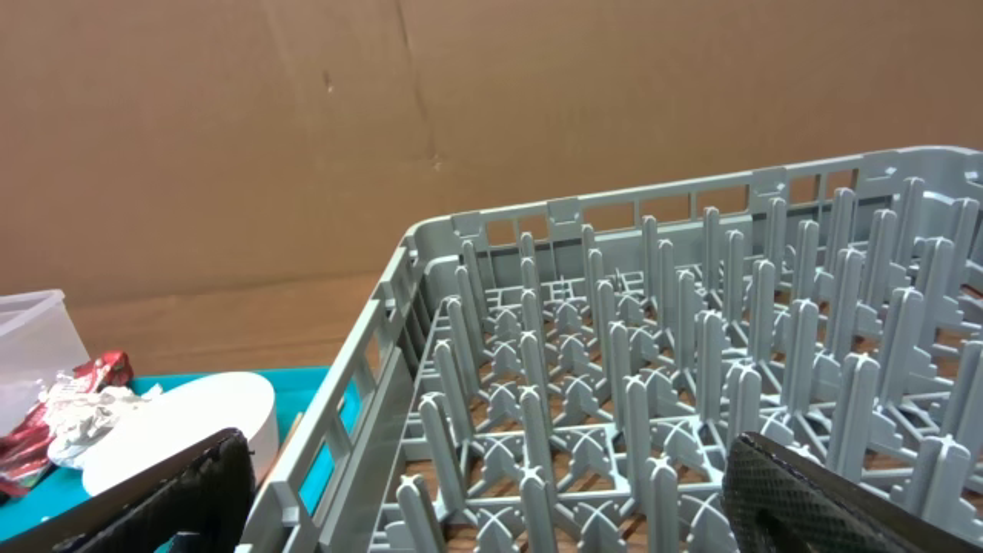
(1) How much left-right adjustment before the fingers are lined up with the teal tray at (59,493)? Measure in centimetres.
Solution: It comes to 32.2 centimetres to the left.
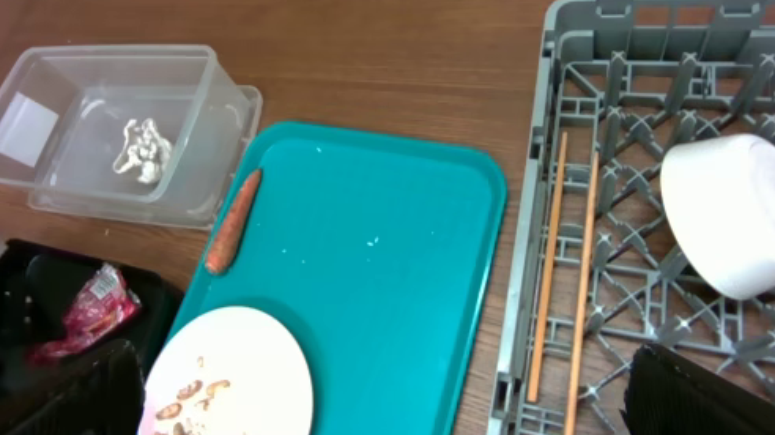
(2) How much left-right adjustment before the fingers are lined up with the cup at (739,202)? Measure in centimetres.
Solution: It comes to 22.8 centimetres to the right.
